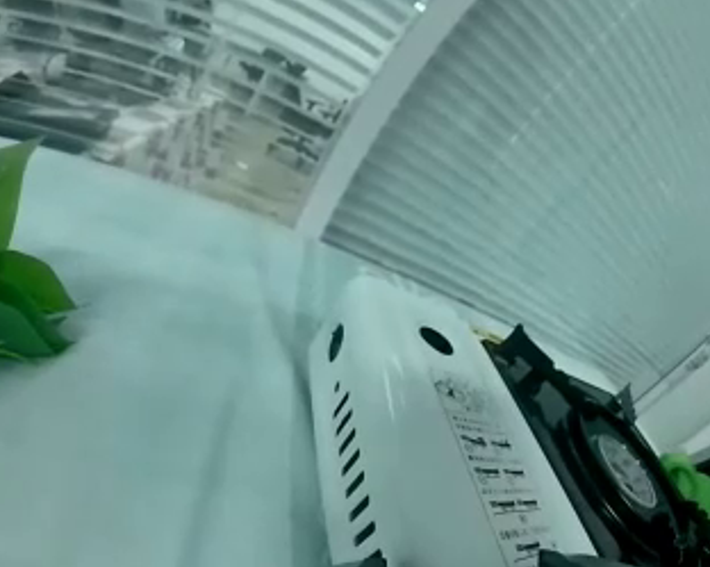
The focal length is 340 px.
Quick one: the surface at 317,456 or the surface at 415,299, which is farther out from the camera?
the surface at 415,299
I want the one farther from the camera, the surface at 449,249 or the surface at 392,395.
the surface at 449,249
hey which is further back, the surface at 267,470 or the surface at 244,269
the surface at 244,269
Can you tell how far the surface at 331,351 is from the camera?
around 19.9 cm
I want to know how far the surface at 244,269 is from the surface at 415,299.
around 16.5 cm
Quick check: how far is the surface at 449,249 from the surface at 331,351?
around 34.7 cm
